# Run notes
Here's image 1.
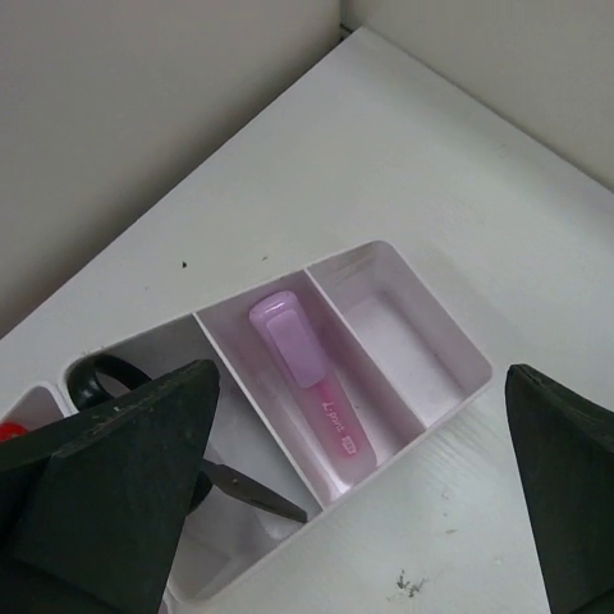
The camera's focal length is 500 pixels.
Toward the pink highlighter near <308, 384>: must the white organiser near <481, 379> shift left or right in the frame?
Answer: Left
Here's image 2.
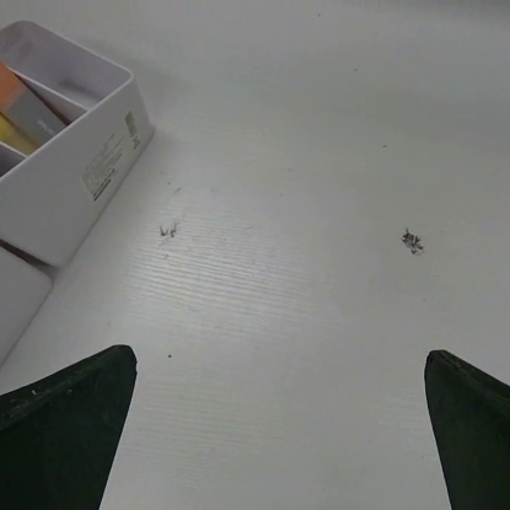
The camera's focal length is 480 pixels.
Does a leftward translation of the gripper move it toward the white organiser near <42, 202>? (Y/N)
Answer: Y
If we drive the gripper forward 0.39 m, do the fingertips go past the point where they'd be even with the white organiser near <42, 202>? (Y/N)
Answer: Y
